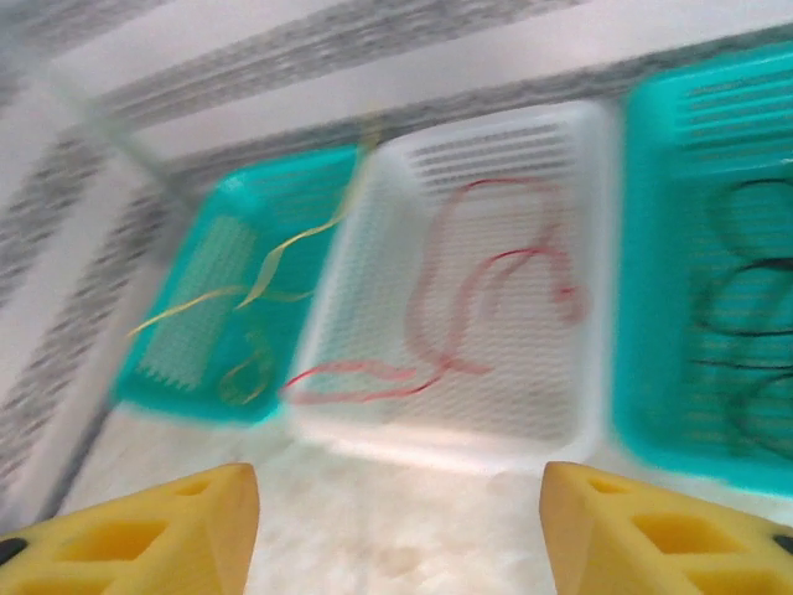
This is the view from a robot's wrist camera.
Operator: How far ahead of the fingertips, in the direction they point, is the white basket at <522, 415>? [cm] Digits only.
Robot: 27.9
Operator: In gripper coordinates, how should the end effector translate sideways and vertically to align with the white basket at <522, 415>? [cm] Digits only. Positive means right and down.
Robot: [+11.3, +20.8]
